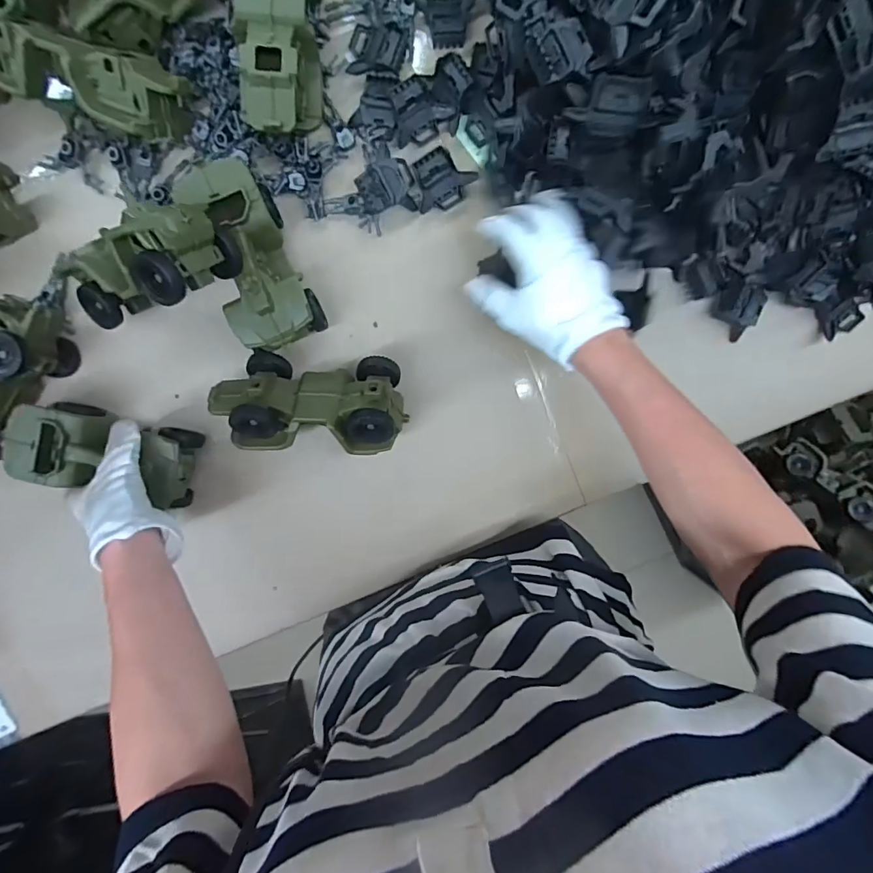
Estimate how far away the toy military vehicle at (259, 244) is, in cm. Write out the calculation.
Edge pixels: (204, 162), (287, 345)
Actual size ≈ 20.0 cm
Size in pixels = sqrt((287 - 204)^2 + (345 - 162)^2) = 201 px
Focal length ≈ 480 px
Distance = focal length * actual size / size in pixels = 480 * 20.0 / 201 = 47.8 cm
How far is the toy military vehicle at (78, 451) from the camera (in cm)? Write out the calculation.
Edge pixels: (3, 432), (195, 470)
Actual size ≈ 20.3 cm
Size in pixels = sqrt((195 - 3)^2 + (470 - 432)^2) = 196 px
Distance = focal length * actual size / size in pixels = 480 * 20.3 / 196 = 49.7 cm
